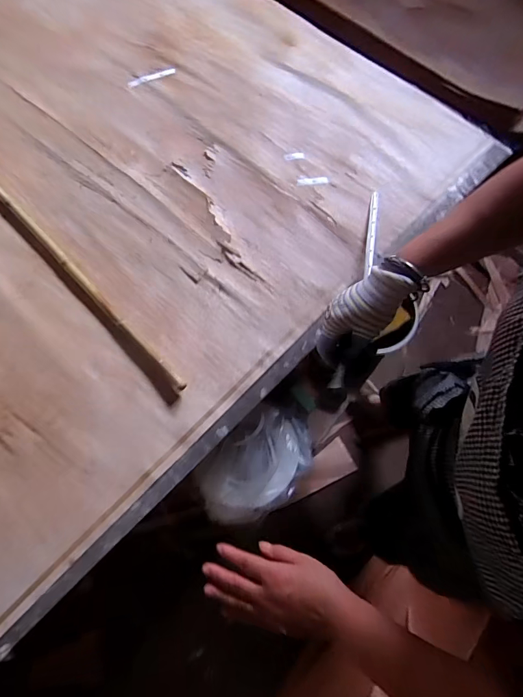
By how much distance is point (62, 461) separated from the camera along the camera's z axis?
0.540 m

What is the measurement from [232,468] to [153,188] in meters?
0.520

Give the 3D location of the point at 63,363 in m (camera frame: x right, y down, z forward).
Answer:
(-0.295, 0.023, 0.577)

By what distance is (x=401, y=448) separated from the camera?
132.3cm

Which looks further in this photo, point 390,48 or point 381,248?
point 390,48

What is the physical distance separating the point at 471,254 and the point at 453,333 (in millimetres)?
1184

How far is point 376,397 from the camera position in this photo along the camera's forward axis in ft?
4.219

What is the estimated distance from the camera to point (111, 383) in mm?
573

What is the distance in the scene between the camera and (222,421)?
56.9 centimetres

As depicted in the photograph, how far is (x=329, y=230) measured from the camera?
0.666 metres

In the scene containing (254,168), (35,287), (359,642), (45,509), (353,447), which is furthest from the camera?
(353,447)

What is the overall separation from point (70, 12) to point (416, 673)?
4.186 ft

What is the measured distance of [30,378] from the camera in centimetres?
57.1

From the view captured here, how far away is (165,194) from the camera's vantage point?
685 millimetres

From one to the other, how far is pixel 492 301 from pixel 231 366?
4.254 ft

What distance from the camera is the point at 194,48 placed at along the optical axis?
2.664ft

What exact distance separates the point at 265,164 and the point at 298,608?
68.3 centimetres

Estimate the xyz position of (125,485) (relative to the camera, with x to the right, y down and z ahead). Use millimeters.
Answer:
(-186, 187, 530)

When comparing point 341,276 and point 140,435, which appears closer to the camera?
point 140,435

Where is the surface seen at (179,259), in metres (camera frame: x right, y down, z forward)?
(-0.137, -0.148, 0.646)

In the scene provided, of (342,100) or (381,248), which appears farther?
(342,100)

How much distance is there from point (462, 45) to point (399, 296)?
72.87 inches

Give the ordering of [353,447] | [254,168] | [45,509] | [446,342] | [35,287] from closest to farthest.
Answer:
[45,509]
[35,287]
[254,168]
[353,447]
[446,342]
